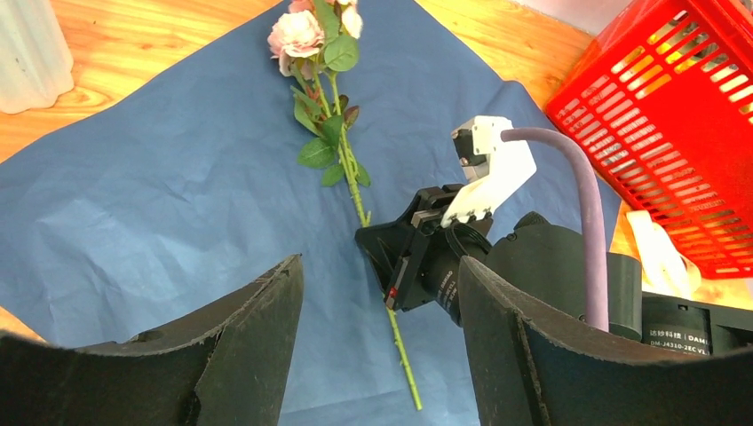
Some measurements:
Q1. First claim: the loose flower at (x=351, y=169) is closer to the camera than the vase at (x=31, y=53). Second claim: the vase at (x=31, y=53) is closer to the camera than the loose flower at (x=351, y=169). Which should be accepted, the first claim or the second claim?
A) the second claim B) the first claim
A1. A)

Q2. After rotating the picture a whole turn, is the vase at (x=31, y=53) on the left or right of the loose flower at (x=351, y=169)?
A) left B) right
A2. A)

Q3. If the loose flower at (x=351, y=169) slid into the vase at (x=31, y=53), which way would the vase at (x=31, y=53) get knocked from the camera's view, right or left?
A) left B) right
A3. A)

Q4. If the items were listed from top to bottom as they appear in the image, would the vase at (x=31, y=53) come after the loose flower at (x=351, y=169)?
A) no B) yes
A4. A)

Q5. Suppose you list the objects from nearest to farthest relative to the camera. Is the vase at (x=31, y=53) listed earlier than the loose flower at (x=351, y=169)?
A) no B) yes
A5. B)

